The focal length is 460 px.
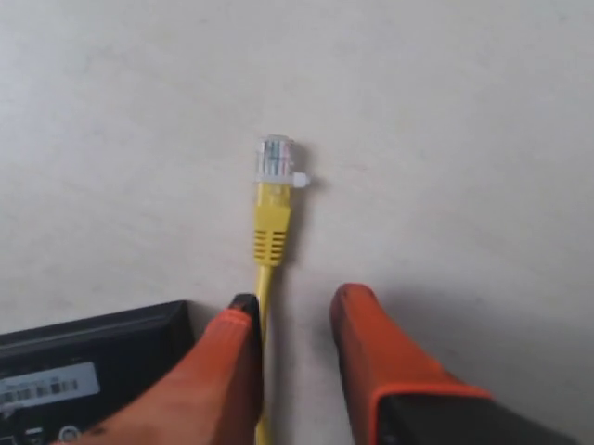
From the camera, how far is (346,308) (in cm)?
10.4

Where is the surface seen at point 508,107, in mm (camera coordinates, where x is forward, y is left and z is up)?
(149, -69, 31)

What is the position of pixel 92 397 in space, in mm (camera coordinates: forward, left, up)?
(126, 56, -53)

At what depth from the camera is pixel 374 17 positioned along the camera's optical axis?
0.147 meters

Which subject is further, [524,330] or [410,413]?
[524,330]

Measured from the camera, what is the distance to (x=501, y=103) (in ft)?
0.489

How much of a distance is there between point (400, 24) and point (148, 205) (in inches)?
3.92

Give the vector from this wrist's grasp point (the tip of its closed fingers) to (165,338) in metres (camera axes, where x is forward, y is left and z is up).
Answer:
(0.008, 0.038, -0.004)

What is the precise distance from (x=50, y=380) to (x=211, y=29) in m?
0.113

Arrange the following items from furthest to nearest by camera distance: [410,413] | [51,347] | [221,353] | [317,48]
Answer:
[317,48] > [51,347] > [221,353] > [410,413]

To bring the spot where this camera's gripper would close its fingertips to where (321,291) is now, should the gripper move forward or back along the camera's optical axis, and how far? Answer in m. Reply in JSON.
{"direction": "forward", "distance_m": 0.031}

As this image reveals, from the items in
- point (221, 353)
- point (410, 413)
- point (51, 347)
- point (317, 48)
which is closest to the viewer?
point (410, 413)

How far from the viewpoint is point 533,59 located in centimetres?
14.9

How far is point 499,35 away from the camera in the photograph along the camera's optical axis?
14.8 cm

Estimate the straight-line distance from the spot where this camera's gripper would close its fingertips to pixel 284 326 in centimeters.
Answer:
3.2

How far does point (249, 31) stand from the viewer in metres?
0.146

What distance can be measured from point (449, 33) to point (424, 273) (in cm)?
7.8

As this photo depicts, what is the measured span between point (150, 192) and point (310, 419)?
0.092m

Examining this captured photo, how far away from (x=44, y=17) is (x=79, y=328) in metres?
0.097

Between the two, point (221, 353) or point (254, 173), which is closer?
point (221, 353)

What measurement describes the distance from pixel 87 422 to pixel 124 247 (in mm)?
51

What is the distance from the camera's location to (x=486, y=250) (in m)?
0.151

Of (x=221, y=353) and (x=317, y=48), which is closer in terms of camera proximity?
(x=221, y=353)

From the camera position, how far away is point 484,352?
0.503ft

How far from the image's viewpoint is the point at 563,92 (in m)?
0.149

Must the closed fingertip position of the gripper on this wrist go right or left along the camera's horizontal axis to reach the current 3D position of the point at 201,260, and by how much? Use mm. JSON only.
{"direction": "left", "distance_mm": 32}

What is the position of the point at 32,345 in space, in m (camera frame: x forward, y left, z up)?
(0.130, 0.074, -0.040)
